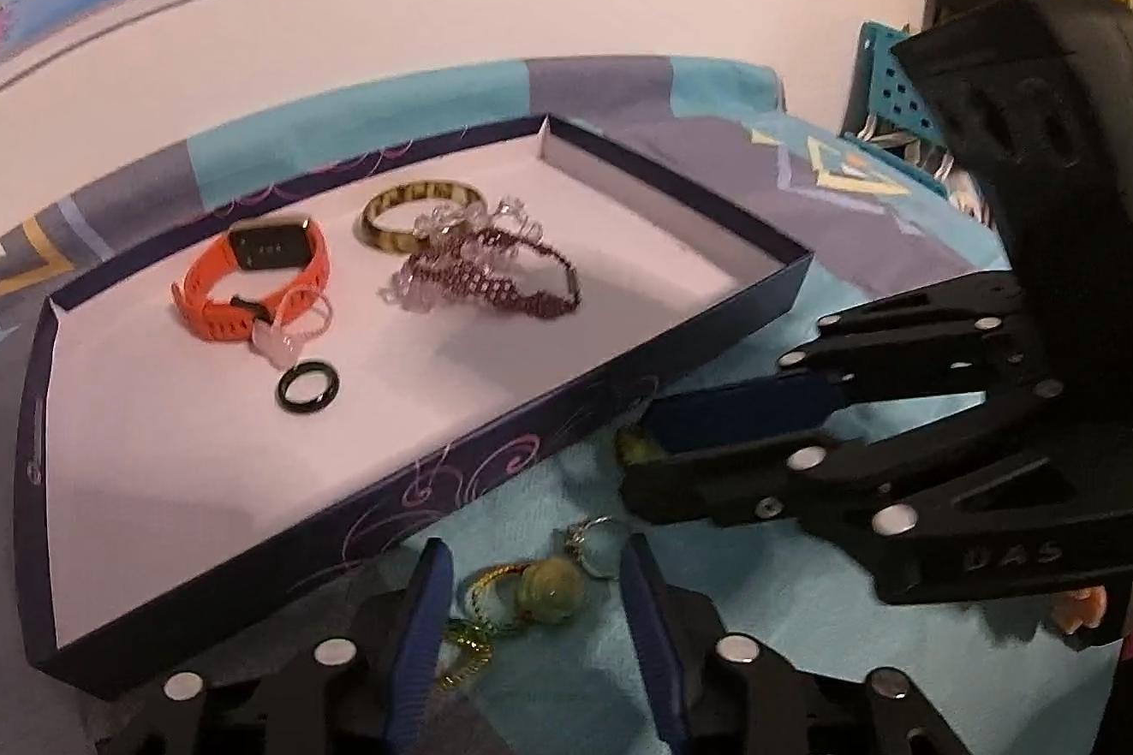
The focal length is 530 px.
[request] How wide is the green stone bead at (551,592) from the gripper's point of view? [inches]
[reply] 0.7 in
